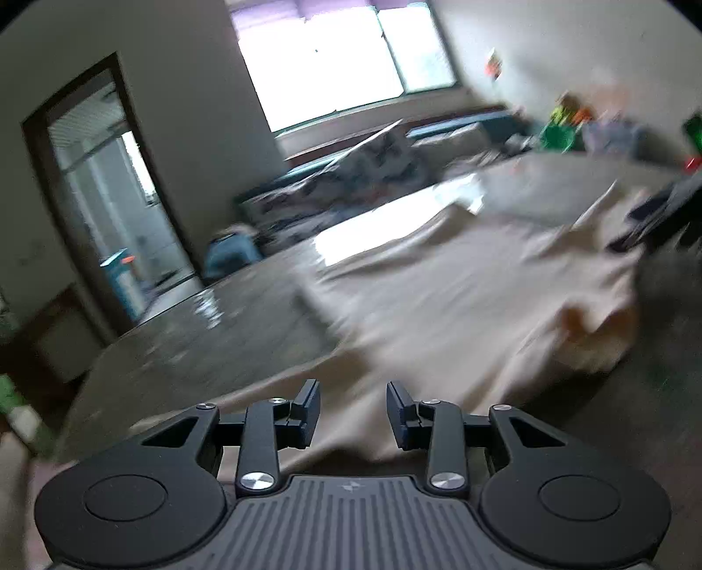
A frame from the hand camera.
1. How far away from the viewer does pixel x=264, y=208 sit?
1.73 meters
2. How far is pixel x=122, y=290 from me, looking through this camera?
2.50 meters
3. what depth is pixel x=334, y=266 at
0.43 meters
